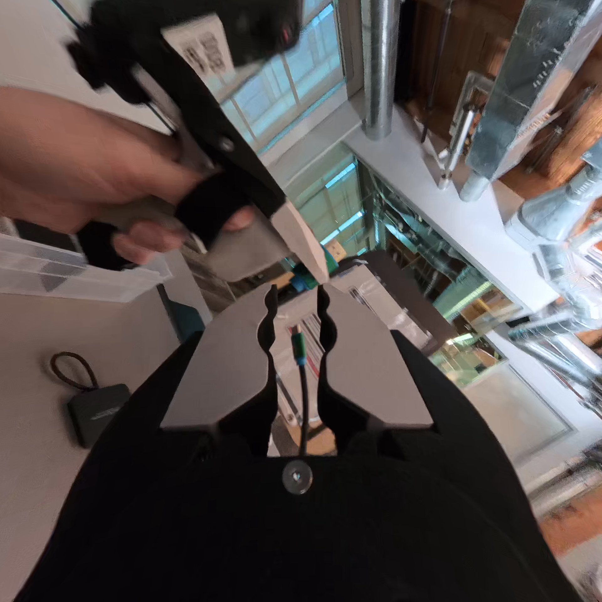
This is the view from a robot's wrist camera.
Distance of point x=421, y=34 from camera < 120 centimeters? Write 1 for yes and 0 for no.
0
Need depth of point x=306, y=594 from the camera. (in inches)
1.5 inches
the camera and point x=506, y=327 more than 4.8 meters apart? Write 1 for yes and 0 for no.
0
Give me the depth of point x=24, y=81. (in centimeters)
179.2 centimeters
